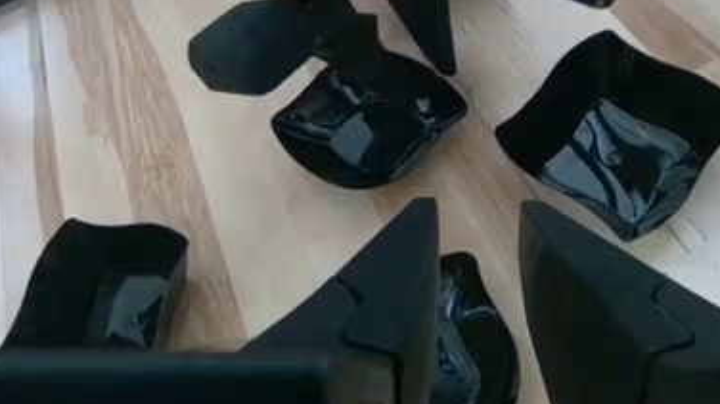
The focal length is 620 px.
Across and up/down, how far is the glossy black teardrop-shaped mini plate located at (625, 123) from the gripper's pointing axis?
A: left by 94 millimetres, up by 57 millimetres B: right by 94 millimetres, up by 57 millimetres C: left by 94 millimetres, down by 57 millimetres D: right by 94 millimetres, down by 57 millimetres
D
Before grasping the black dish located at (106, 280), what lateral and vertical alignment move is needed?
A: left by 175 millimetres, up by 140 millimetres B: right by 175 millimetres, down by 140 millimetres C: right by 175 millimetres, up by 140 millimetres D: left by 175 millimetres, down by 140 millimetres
D
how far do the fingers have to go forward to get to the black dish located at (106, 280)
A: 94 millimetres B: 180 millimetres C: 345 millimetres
B
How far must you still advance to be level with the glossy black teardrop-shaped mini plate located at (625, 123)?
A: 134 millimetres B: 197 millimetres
B
